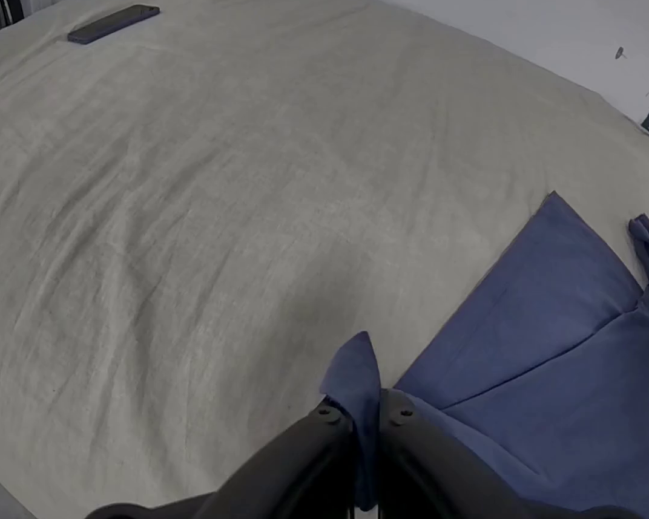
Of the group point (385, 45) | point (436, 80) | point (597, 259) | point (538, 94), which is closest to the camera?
point (597, 259)

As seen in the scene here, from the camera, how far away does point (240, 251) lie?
9.11 inches

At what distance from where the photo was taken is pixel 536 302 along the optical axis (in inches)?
9.79

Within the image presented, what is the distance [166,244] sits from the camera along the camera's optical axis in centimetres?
22.4

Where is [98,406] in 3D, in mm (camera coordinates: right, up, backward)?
(-130, -83, -158)

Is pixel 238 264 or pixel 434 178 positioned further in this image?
pixel 434 178

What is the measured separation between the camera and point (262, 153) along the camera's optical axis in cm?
28.9

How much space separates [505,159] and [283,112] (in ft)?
0.861

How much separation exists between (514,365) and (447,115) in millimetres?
315

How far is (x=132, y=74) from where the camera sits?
33.6 cm

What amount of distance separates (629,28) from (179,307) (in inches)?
50.63

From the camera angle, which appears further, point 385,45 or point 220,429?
point 385,45

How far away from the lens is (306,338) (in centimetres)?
20.5

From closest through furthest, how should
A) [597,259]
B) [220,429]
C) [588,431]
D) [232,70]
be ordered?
1. [220,429]
2. [588,431]
3. [597,259]
4. [232,70]

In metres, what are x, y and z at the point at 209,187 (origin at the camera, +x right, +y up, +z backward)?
(-0.091, 0.055, -0.258)

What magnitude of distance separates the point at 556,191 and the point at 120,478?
486mm

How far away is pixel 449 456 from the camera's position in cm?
6.9

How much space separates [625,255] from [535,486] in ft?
1.049

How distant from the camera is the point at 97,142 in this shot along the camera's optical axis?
26.7 centimetres

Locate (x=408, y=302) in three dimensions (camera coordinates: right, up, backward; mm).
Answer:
(58, -30, -231)

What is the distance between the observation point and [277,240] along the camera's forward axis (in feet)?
0.793

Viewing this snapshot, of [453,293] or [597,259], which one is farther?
[597,259]

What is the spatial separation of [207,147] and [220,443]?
0.233 m
